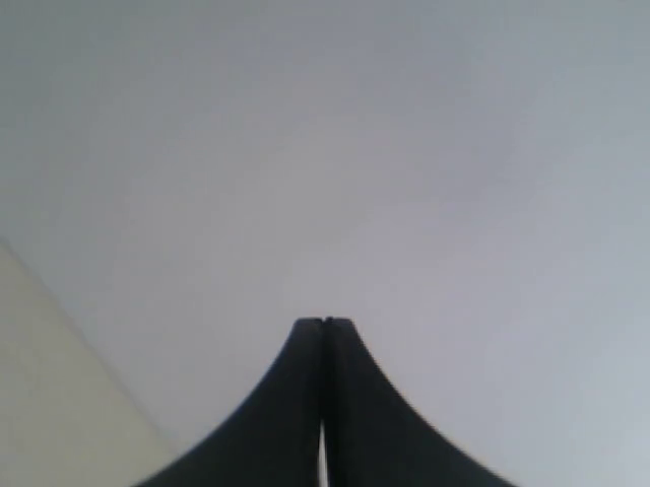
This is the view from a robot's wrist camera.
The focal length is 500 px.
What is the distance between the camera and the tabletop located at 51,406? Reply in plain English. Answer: The camera is separated from the tabletop located at 51,406 by 525 millimetres.
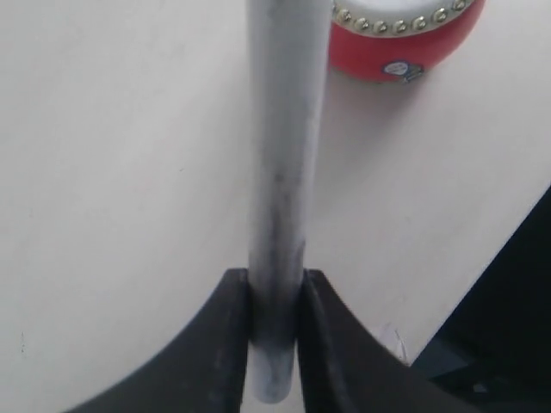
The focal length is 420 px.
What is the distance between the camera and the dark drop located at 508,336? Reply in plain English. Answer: The camera is separated from the dark drop located at 508,336 by 369 millimetres.
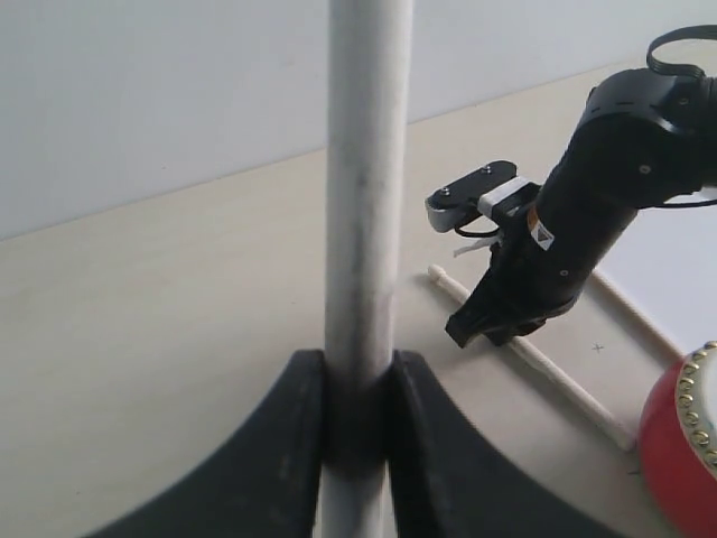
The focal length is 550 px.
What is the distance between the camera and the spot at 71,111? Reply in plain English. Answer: The camera is separated from the spot at 71,111 by 570 millimetres.
